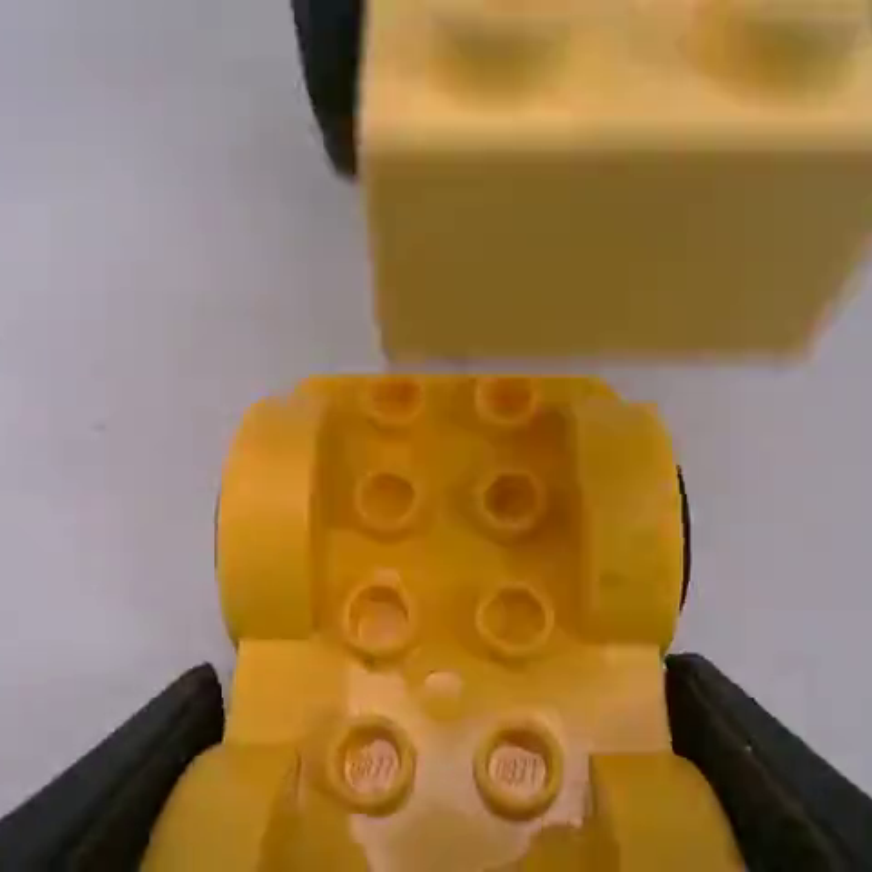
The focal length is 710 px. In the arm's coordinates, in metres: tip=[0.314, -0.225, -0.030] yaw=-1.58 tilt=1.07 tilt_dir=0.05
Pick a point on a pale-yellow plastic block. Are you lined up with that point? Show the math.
Pale-yellow plastic block: pixel (600, 177)
Spot straight below the gripper: (444, 700)
Offset right in the picture ≈ 0.017 m
Offset up in the picture ≈ 0.010 m
Picture right, in the arm's axes = (cos(yaw), sin(yaw)) = (cos(-1.58), sin(-1.58)) = (-0.009, -1.000)
Picture up, in the arm's axes = (-sin(yaw), cos(yaw)) = (1.000, -0.009)
Move = offset right · picture right + offset up · picture up = 0.017 · (-0.009, -1.000) + 0.010 · (1.000, -0.009) = (0.010, -0.017) m
New position = tip + move = (0.314, -0.225) + (0.010, -0.017) = (0.324, -0.242) m
Length of the move = √(0.010² + (-0.017)²) = 0.01972 m
Lined up (within 0.02 m)? 0.01972 < 0.02, so yes
